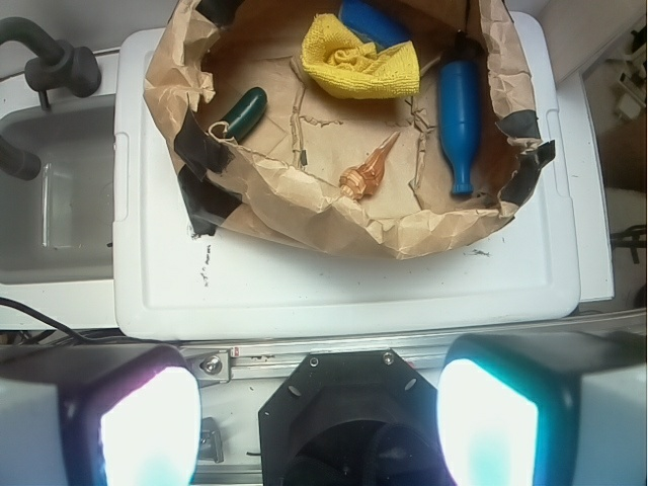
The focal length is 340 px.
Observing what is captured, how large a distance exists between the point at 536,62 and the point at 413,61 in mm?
149

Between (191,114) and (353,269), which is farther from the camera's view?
(353,269)

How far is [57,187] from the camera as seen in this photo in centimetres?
31.5

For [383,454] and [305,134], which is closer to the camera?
[383,454]

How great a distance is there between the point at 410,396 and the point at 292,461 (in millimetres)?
105

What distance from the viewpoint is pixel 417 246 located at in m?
0.18

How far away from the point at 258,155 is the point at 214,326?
0.17 m

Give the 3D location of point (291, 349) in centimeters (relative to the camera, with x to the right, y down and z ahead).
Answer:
(-1.4, 8.6, 28.1)

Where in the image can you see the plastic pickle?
(243, 112)

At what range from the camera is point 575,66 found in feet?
0.85

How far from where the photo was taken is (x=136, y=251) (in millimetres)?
297

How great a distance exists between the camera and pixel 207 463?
300mm

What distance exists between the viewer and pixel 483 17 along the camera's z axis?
19.4 centimetres

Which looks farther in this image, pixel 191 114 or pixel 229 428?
pixel 229 428

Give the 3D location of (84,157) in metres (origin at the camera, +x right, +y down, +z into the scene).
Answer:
(-0.219, -0.089, 0.315)

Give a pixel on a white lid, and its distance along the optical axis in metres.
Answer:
(345, 290), 0.285 metres

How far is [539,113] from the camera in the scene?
0.948ft

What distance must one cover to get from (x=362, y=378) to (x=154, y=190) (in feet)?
0.80

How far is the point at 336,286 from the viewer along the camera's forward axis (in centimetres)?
28.6

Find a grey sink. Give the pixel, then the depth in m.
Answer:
(50,192), 0.315 m
